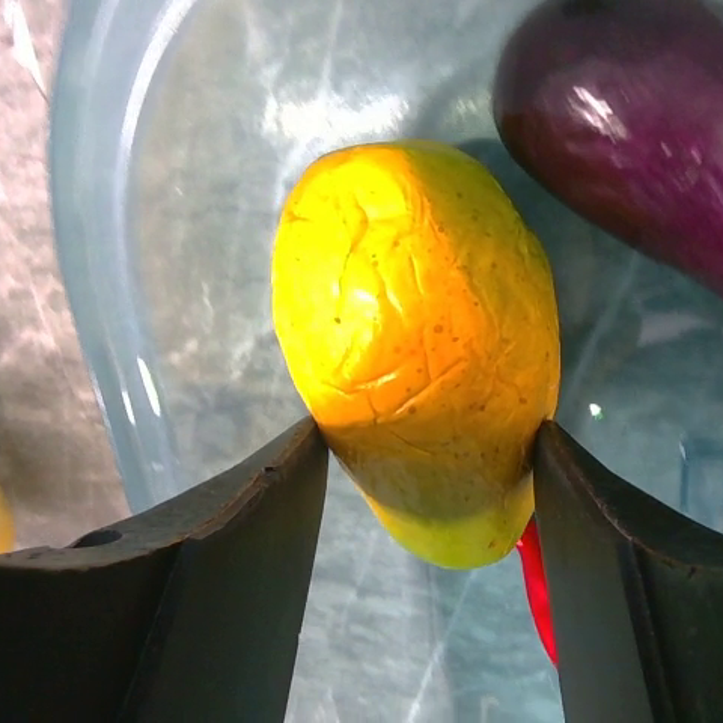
**Suppose the yellow fruit at x=416, y=320 and the eggplant trade spots. Would the yellow fruit at x=416, y=320 then be the one farther right in the image?**
yes

**Sliding the yellow fruit at x=416, y=320 toward the eggplant? Push it right or left, as the camera sees it?**
right

**After a quarter turn clockwise of the image, which of the yellow fruit at x=416, y=320 or the eggplant lies closer to the right edge?**
the eggplant

